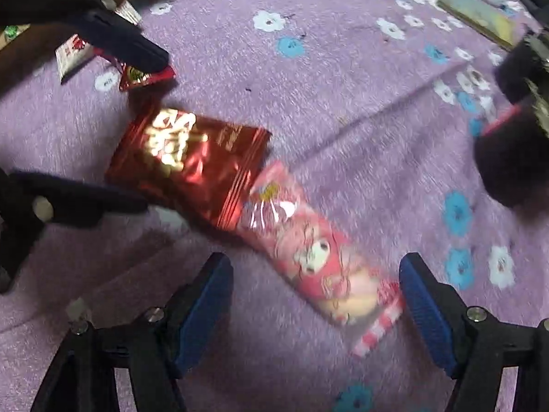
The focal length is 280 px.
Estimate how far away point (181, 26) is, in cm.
16.6
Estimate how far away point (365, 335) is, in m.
0.111
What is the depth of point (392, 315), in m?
0.116
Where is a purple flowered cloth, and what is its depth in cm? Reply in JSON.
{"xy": [300, 27], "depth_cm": 18.0}
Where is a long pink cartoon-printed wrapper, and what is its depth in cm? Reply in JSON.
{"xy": [316, 258], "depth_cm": 11.1}
